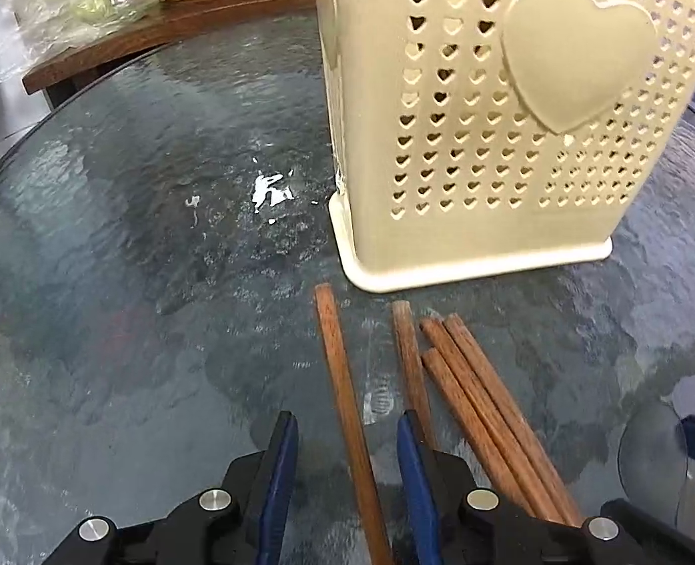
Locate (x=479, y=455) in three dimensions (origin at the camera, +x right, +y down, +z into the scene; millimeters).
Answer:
(43, 55, 118)

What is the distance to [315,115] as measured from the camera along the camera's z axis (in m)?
0.255

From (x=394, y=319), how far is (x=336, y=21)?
0.106m

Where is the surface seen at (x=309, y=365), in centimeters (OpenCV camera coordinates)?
(-1.4, 2.9, 14.4)

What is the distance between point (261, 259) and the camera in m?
0.176

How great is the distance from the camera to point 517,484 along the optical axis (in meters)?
0.110

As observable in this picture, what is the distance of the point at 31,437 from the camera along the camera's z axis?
0.403ft

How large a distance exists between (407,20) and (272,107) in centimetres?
20.8

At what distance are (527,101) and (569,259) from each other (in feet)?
0.302

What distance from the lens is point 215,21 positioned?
519 mm

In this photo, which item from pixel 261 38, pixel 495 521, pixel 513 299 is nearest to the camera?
pixel 495 521

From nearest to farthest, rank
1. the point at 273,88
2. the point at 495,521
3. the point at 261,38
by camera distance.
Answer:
the point at 495,521
the point at 273,88
the point at 261,38

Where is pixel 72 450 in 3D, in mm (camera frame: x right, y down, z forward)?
(-106, 62, 121)

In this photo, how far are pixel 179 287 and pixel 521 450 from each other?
14.9 centimetres

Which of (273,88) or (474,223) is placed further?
(273,88)

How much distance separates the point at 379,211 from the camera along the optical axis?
13.2 cm

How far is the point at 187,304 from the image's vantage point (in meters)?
0.162

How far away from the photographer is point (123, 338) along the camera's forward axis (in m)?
0.152

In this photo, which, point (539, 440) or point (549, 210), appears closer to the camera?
point (539, 440)

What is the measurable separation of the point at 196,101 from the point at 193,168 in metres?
0.101

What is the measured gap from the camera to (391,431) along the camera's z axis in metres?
0.128

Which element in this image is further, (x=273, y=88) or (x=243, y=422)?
(x=273, y=88)

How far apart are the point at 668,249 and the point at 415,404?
0.586 ft
